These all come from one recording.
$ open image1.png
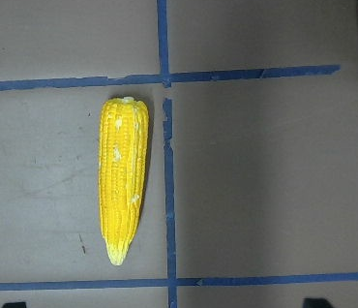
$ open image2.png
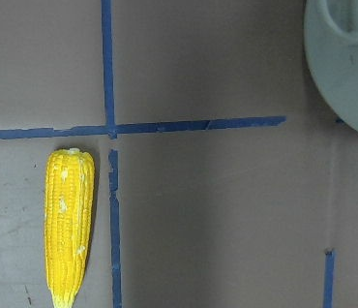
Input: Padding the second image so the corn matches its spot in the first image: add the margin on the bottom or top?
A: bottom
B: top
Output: A
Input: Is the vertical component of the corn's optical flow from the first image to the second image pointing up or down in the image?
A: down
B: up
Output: A
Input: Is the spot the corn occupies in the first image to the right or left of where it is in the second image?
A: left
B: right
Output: B
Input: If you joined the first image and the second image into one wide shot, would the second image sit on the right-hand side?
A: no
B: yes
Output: B
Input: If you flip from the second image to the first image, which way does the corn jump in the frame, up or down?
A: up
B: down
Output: A
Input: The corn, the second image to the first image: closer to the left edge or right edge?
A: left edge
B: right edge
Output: B
